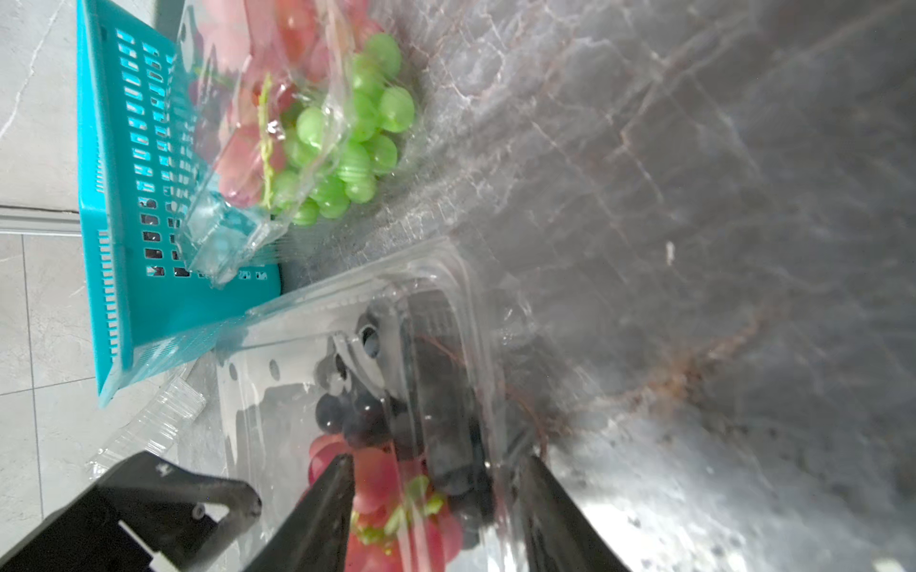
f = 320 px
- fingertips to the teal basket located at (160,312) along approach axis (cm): 10.4
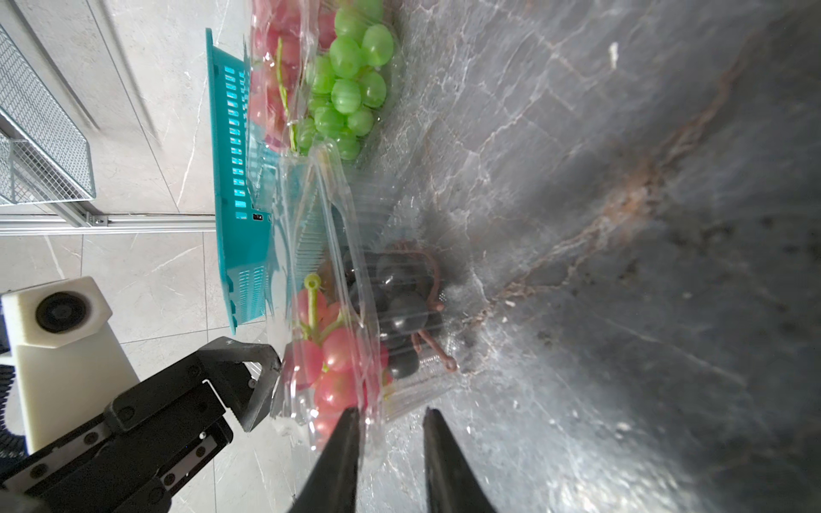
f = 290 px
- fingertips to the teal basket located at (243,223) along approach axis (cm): 17.6
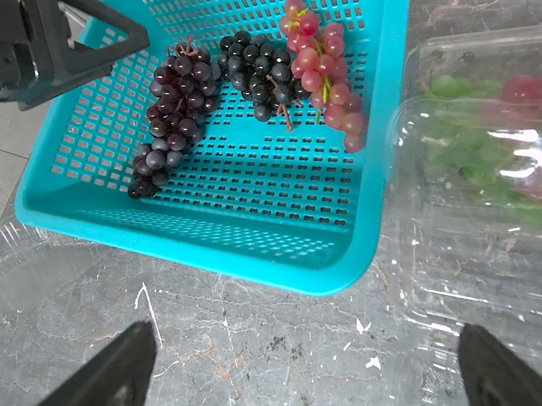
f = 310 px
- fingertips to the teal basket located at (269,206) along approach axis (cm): 18.9
